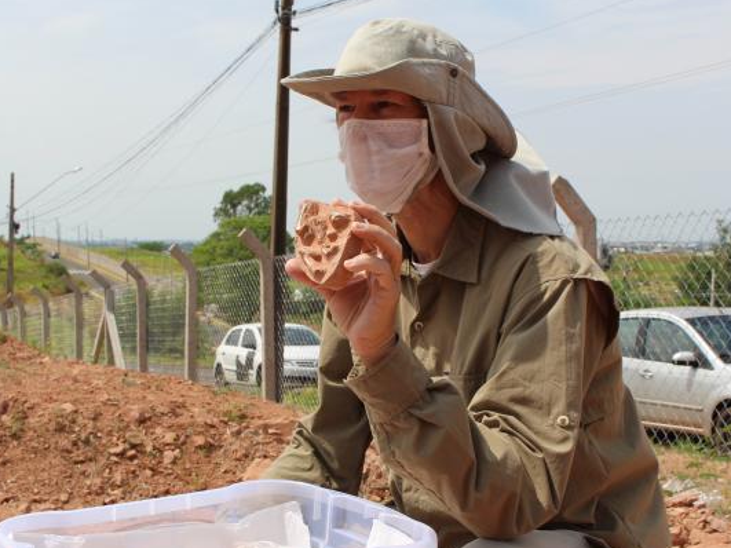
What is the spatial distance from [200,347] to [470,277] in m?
9.95

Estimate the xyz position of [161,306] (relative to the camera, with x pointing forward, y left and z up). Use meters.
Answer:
(13.52, 2.47, -0.39)

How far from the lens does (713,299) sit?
700 cm

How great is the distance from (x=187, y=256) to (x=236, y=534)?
756 cm

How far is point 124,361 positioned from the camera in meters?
14.5

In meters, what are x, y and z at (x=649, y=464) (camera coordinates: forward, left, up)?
(2.20, -0.57, -0.38)

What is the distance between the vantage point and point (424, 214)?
2315 mm

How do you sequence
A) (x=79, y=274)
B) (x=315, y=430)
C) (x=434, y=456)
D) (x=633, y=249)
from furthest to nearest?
(x=79, y=274) → (x=633, y=249) → (x=315, y=430) → (x=434, y=456)

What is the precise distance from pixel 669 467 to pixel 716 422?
1.42 m

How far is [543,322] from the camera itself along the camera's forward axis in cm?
196

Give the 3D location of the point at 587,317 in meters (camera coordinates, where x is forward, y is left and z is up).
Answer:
(2.02, -0.41, -0.08)

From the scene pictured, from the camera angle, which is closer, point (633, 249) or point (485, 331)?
point (485, 331)

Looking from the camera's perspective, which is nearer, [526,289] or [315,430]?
[526,289]

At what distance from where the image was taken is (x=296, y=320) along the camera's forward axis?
30.0ft

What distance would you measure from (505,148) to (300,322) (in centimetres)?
689

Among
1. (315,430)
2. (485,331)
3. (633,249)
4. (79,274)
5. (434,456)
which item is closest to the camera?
(434,456)

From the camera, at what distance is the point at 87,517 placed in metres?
2.07

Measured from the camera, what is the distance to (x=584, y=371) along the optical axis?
2.00m

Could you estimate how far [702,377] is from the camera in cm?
828

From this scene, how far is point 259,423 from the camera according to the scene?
25.1 ft

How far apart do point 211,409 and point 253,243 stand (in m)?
1.25

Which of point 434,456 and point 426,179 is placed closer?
point 434,456

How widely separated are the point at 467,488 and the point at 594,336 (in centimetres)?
43
